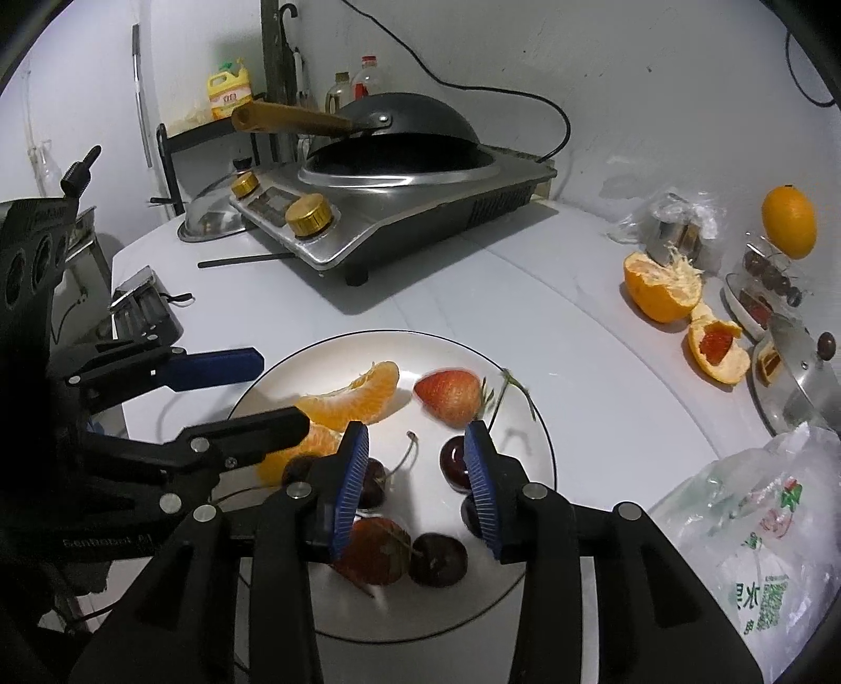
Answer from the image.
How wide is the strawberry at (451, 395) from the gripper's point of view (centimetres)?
The strawberry at (451, 395): about 3.8 cm.
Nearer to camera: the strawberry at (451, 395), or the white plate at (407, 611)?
The white plate is in front.
